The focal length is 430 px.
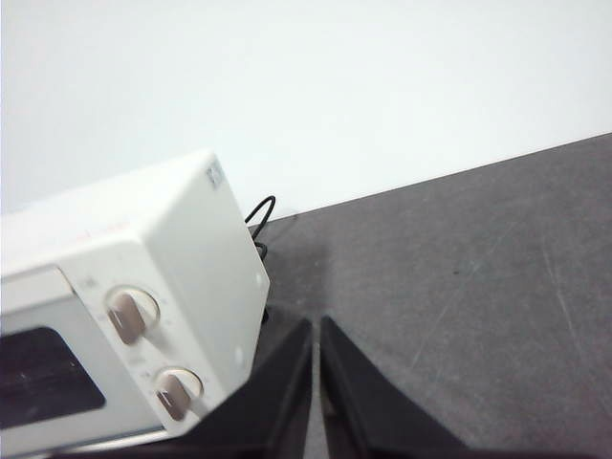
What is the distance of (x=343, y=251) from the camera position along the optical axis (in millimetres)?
606

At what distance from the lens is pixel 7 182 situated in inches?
30.65

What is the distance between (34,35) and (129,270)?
1.914 ft

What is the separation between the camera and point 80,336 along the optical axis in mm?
317

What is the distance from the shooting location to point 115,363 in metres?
0.328

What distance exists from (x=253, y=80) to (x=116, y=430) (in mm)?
514

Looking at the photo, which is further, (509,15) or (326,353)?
(509,15)

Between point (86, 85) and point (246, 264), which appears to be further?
point (86, 85)

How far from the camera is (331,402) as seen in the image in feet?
0.325

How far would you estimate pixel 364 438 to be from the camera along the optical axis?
0.068 metres

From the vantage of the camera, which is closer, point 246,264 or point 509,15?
point 246,264

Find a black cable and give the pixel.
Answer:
(264,219)

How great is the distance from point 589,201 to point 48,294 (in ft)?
1.893

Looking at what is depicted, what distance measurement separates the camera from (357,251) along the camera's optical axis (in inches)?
23.31

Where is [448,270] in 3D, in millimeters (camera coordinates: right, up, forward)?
(154, -48, 494)

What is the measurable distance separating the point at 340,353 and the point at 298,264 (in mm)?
514

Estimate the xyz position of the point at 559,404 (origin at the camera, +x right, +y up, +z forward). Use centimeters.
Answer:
(17.7, -12.8, 31.2)

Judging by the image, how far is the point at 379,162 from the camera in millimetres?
726
